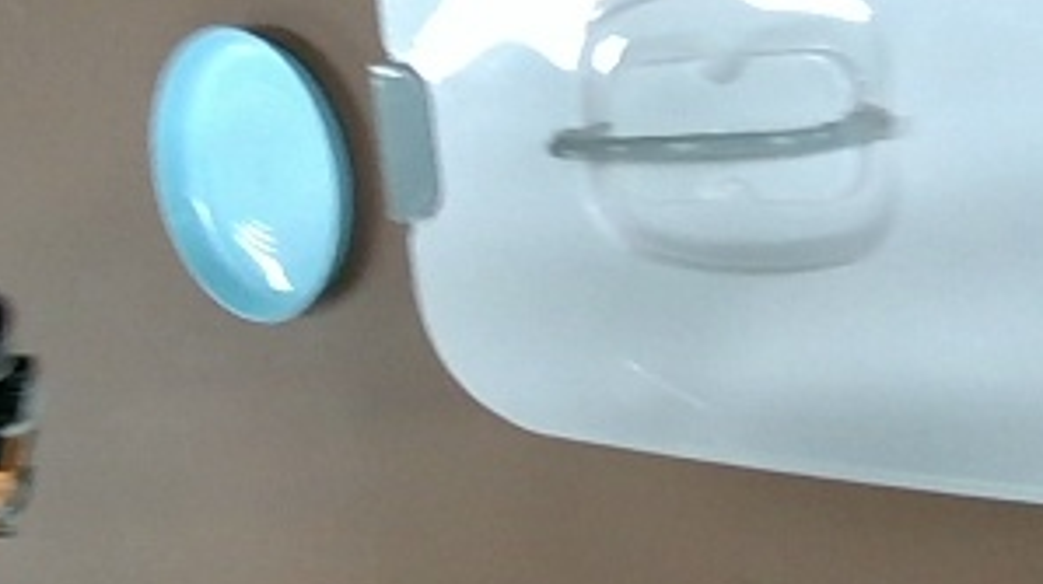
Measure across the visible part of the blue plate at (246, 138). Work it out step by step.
Actual size ≈ 18.5 cm
Edge pixels: (252, 33), (252, 319)
Apparent size = 319 - 33 = 286 px
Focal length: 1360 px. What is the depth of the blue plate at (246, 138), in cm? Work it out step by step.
Depth = focal length · actual size / apparent size = 1360 · 18.5 / 286 = 88.0 cm
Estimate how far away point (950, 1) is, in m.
0.399
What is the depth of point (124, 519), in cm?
101.9
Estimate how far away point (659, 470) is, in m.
0.695
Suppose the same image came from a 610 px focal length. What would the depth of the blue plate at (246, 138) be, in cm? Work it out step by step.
Depth = focal length · actual size / apparent size = 610 · 18.5 / 286 = 39.5 cm
